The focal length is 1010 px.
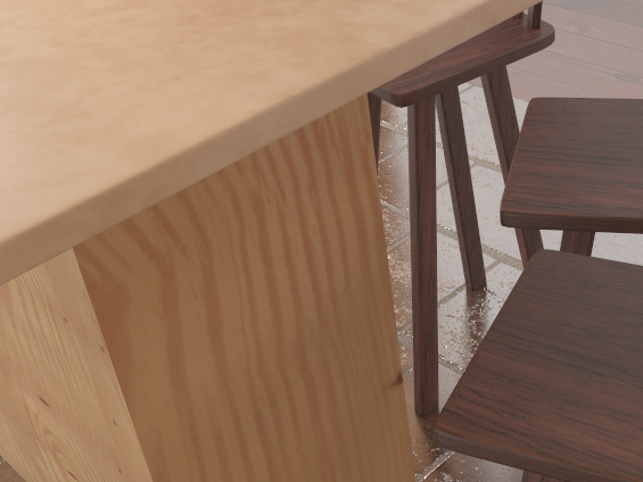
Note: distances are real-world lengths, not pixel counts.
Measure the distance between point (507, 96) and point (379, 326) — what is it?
65cm

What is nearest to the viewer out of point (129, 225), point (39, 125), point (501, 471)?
point (39, 125)

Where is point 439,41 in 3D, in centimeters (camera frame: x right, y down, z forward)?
(14, -23, 116)

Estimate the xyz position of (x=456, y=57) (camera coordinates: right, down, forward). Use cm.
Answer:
(27, -37, 202)

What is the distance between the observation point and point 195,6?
50.9 inches

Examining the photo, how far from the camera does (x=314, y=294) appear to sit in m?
1.69

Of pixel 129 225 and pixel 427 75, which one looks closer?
pixel 129 225

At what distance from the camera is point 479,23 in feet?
3.91

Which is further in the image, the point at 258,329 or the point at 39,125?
the point at 258,329

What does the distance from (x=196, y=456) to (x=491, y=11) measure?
860 mm

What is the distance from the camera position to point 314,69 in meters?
1.09

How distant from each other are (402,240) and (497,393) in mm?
1832

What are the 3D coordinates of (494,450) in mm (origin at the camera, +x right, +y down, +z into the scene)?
(198, 241, 1143)

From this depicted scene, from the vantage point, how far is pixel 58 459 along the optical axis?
2.03m

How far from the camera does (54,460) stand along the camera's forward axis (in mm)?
2069

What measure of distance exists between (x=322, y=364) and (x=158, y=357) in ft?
1.17

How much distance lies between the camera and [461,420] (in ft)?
3.88

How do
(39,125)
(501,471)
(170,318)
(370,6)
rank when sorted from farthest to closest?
(501,471), (170,318), (370,6), (39,125)

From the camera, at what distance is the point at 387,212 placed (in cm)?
317

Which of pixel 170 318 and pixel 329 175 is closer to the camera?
pixel 170 318

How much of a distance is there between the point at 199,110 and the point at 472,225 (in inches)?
66.2

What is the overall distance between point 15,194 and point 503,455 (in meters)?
0.60

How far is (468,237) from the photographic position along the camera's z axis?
265 cm
